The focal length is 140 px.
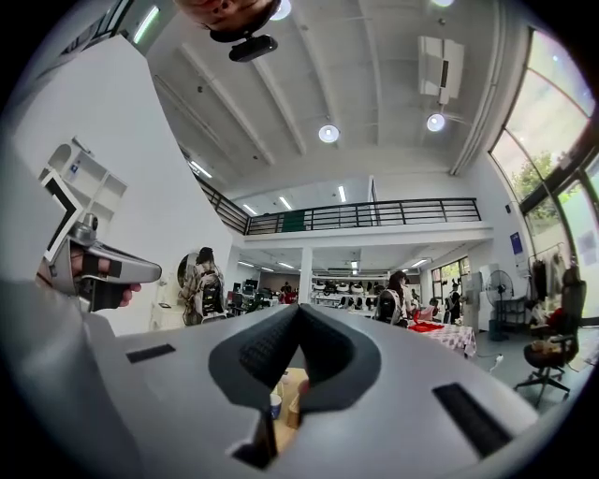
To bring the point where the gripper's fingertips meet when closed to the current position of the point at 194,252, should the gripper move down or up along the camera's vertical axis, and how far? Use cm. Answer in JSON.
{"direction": "down", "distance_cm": 19.0}

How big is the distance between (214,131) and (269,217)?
13.238ft

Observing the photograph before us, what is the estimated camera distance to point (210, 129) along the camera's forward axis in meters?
4.03

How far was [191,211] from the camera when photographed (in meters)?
1.82

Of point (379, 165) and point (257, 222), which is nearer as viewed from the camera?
point (379, 165)

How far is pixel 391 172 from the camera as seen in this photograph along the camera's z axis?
384.0 centimetres

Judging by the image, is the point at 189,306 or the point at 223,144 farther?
the point at 223,144

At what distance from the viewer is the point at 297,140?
4.47 meters

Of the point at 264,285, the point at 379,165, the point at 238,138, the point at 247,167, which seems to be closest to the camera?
the point at 379,165

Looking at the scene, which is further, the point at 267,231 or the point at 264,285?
the point at 264,285

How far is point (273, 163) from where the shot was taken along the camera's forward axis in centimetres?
569.8

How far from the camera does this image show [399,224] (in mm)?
3257

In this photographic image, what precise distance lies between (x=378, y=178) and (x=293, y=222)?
126.78 inches

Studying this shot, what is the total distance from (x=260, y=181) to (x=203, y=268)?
5.19 m

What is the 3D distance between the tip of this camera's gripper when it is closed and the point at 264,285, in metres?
9.55

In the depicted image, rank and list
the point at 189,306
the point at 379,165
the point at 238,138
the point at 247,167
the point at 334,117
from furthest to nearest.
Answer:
the point at 247,167 > the point at 238,138 > the point at 379,165 > the point at 334,117 > the point at 189,306

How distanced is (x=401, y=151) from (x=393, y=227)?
302.3cm

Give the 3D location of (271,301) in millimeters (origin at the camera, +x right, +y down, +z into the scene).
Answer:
(-1463, 3373, 6786)

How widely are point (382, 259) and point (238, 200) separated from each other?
23.949ft

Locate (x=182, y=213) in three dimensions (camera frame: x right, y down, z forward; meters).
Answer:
(-1.701, -0.324, 1.689)

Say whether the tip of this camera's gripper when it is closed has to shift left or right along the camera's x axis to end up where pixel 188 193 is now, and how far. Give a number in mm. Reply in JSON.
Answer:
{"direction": "left", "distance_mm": 1686}

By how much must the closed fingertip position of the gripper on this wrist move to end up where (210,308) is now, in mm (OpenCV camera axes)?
(-1016, 767, 1233)

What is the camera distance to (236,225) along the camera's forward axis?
473.4 cm

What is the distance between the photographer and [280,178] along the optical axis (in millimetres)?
5442

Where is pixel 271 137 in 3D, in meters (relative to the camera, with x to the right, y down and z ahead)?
(-1.057, -3.675, 4.556)

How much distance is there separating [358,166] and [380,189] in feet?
3.58

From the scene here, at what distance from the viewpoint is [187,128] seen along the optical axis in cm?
384.0
